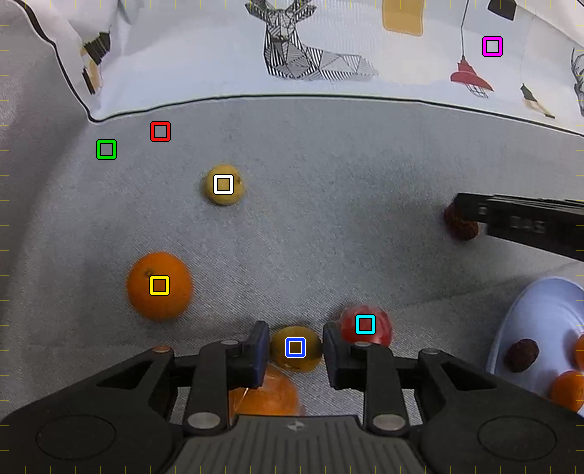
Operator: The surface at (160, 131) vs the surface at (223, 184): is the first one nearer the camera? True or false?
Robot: False.
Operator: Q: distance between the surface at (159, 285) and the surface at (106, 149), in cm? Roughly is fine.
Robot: 15 cm.
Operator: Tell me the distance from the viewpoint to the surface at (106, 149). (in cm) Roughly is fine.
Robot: 23 cm.
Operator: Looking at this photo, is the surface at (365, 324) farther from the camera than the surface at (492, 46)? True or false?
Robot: False.
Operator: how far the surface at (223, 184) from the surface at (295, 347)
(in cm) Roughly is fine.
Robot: 11 cm.
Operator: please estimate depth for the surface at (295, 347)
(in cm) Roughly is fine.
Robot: 14 cm.
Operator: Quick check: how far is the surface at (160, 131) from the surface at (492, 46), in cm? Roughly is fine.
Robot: 48 cm.
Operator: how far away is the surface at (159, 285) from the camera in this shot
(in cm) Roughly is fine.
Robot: 16 cm.
